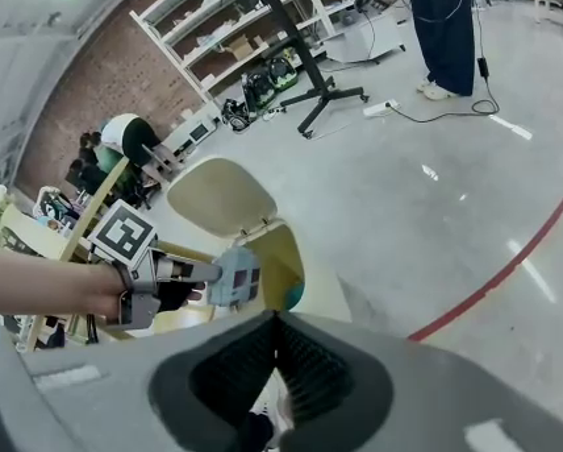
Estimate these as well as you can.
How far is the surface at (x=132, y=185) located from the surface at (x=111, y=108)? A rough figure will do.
Best guess: 1.6 m.

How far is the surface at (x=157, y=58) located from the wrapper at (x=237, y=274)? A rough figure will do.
Best guess: 3.6 m.

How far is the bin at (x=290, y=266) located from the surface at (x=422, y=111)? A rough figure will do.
Best guess: 1.2 m.

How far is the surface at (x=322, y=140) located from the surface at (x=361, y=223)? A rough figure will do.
Best guess: 0.7 m.

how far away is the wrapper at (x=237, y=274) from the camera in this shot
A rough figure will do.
Approximately 0.3 m.

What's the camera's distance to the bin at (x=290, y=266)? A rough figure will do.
It's roughly 0.7 m from the lens.

